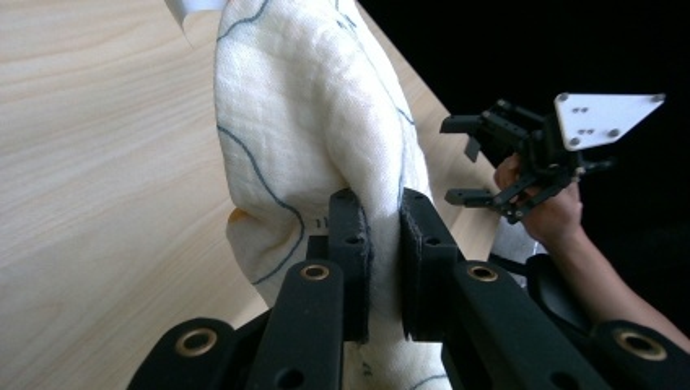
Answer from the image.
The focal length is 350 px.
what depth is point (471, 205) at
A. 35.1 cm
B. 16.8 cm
A.
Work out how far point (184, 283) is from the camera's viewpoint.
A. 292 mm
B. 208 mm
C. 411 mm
B.
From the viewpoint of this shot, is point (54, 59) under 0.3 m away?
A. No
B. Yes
B.
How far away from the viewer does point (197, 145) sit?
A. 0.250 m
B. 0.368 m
A.
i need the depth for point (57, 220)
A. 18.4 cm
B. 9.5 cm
A.
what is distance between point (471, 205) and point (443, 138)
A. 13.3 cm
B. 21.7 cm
A.
